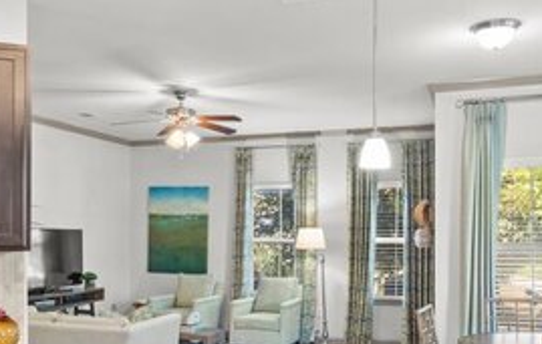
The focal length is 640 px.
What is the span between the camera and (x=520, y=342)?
3.88 meters

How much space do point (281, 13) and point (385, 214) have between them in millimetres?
4714

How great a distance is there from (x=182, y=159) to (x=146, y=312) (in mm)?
3764

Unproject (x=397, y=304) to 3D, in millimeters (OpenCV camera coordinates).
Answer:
(1580, 1675, 7922)

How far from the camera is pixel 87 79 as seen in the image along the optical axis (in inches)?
218

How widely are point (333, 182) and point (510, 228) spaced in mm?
3098

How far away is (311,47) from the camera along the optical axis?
4.66 m

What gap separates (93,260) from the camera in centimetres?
831

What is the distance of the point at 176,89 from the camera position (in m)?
5.91

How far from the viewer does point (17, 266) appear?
307 centimetres

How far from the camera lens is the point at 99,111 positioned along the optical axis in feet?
22.9

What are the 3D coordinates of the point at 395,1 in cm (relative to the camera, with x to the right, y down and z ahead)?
(70, -96, 372)

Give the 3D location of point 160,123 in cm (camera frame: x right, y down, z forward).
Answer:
(-135, -57, 770)

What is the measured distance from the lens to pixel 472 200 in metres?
5.48

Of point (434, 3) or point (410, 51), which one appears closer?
point (434, 3)

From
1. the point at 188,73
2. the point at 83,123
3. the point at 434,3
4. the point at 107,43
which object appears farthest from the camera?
the point at 83,123

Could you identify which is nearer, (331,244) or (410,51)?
(410,51)

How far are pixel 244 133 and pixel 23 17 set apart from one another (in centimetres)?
543

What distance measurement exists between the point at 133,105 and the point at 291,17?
3085 millimetres

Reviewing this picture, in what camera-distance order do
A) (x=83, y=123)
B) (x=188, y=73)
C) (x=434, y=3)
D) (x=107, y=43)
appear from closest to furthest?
(x=434, y=3) < (x=107, y=43) < (x=188, y=73) < (x=83, y=123)

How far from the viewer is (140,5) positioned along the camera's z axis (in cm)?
377

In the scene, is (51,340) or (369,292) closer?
(51,340)

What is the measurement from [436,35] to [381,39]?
0.35m
